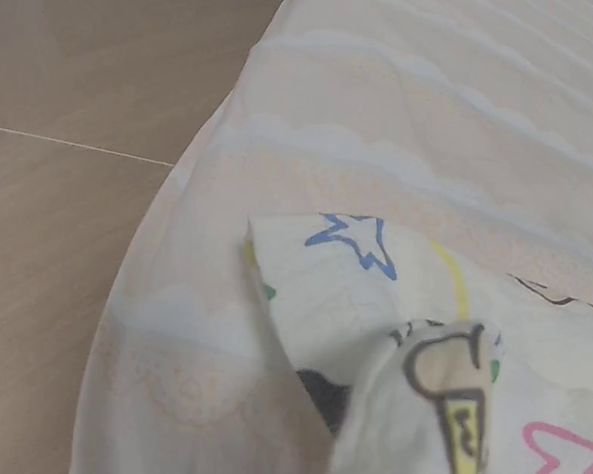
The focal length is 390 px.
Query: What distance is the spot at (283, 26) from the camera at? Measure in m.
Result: Its depth is about 0.220 meters.
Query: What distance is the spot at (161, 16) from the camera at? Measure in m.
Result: Its depth is about 0.886 meters.
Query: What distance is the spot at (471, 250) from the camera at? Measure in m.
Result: Its depth is about 0.128 meters.
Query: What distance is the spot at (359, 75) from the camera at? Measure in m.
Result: Its depth is about 0.177 meters.
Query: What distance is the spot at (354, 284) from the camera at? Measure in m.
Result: Its depth is about 0.096 meters.
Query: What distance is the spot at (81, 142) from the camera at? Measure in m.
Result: Its depth is about 0.662 meters.
